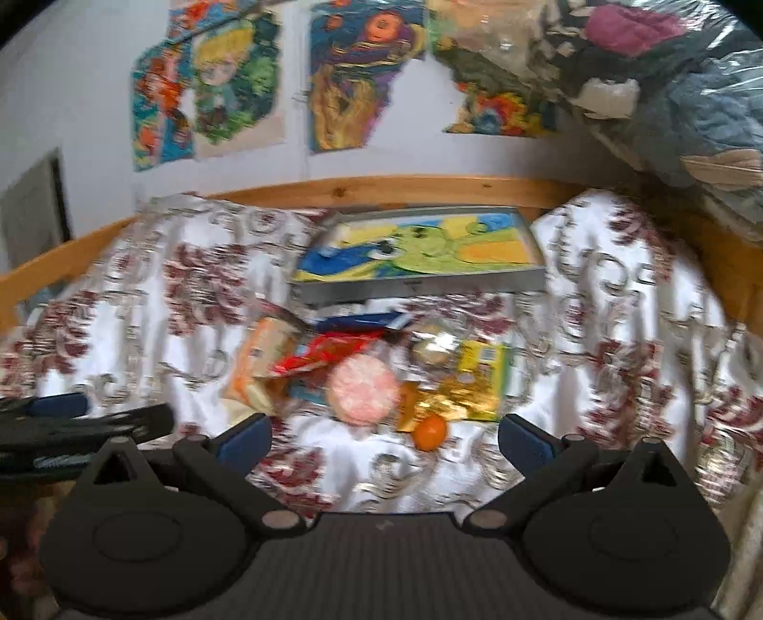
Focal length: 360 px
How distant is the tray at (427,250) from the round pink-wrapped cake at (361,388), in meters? 0.303 m
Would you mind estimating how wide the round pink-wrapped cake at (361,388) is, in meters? 0.071 m
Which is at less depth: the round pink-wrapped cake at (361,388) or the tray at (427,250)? The round pink-wrapped cake
